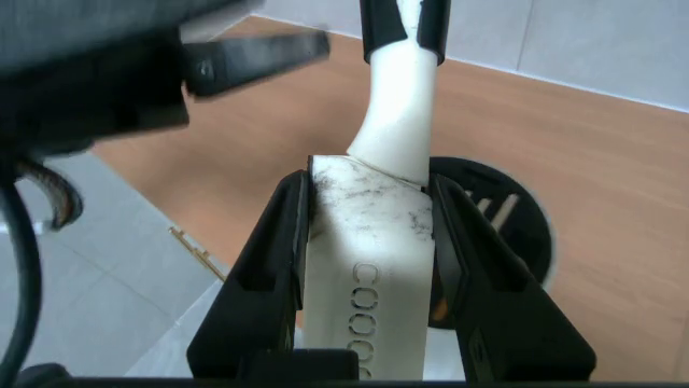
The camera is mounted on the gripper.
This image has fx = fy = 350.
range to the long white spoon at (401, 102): 14 cm
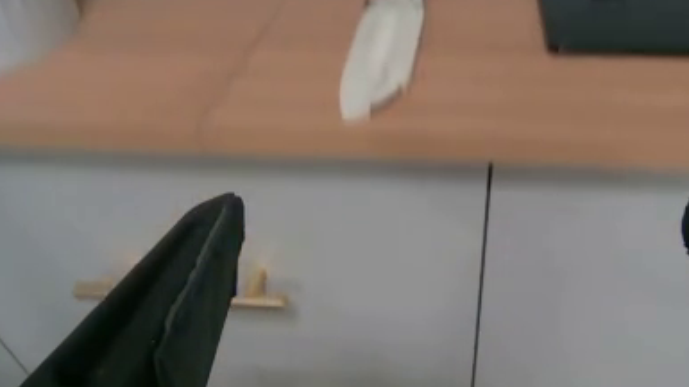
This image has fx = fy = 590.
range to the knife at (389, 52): 34 cm
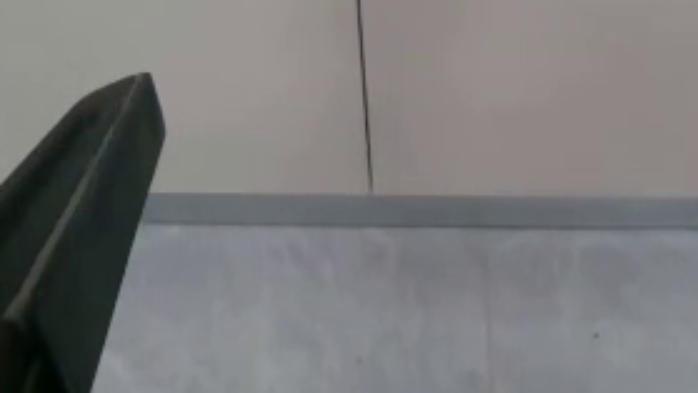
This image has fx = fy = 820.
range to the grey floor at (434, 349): 89 cm
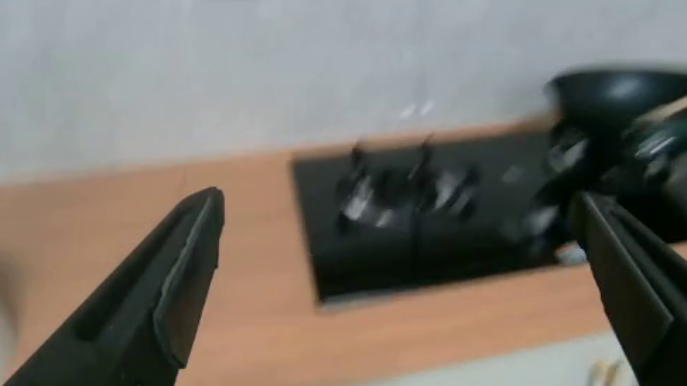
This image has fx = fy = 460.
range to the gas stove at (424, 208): 68 cm
